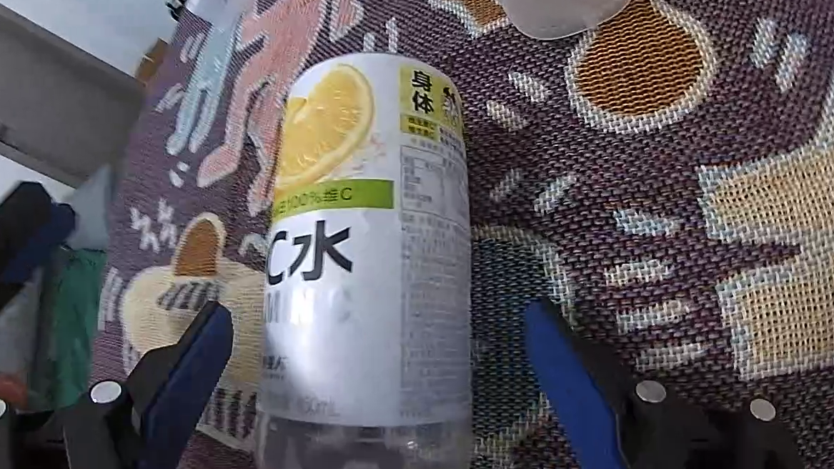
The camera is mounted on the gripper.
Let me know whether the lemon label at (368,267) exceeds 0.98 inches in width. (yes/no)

Yes.

